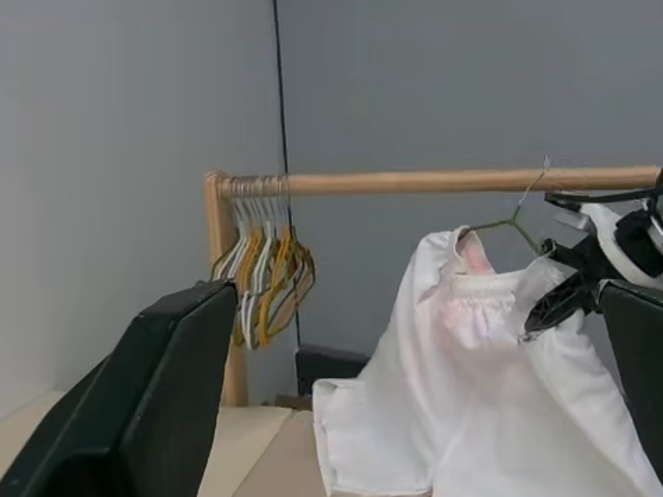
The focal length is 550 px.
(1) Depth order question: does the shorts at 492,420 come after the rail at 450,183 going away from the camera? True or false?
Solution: false
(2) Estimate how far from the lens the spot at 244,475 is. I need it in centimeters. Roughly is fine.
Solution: 61 centimeters from the camera.
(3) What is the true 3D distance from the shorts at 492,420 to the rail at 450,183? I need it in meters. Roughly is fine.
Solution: About 0.29 meters, straight-line.
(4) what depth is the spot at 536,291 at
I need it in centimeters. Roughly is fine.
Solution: Its depth is about 49 centimeters.
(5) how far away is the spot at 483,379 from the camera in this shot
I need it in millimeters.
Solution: Looks like 540 millimeters.
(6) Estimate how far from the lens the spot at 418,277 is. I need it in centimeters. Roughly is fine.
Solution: 60 centimeters, roughly.
